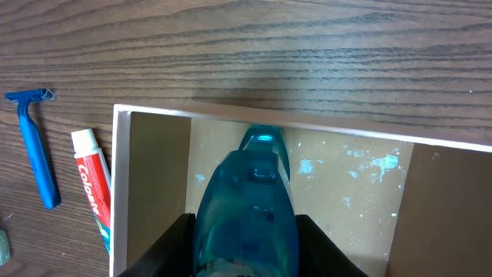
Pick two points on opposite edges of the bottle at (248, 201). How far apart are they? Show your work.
Physical size ≈ 3.1 cm
Edge pixels: (201, 201), (290, 201)
Size in pixels = 290 - 201 = 89 px
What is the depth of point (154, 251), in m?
0.07
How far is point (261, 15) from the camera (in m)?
0.20
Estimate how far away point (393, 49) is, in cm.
18.8
